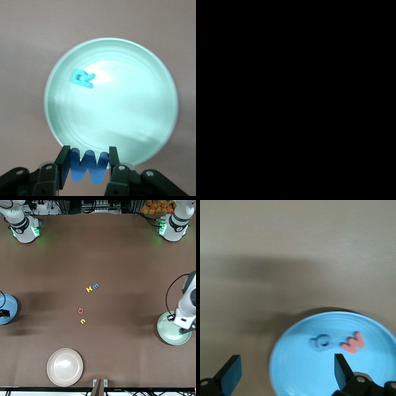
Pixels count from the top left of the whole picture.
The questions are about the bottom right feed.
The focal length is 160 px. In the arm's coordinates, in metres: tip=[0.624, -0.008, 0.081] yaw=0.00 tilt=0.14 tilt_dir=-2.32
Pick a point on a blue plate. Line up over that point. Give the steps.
Blue plate: pixel (301, 371)
Spot straight below the gripper: (294, 330)
Offset right in the picture ≈ 0.009 m
Offset up in the picture ≈ -0.079 m
Picture right, in the arm's axes = (cos(yaw), sin(yaw)) = (cos(0.00), sin(0.00)) = (1.000, 0.000)
Picture up, in the arm's axes = (-sin(yaw), cos(yaw)) = (0.000, 1.000)
Move = offset right · picture right + offset up · picture up = 0.009 · (1.000, 0.000) + (-0.079) · (0.000, 1.000) = (0.009, -0.079) m
New position = tip + move = (0.624, -0.008) + (0.009, -0.079) = (0.633, -0.087) m
Length of the move = √(0.009² + (-0.079)²) = 0.080 m
Already lined up (within 0.02 m)? 0.080 ≥ 0.02, so no
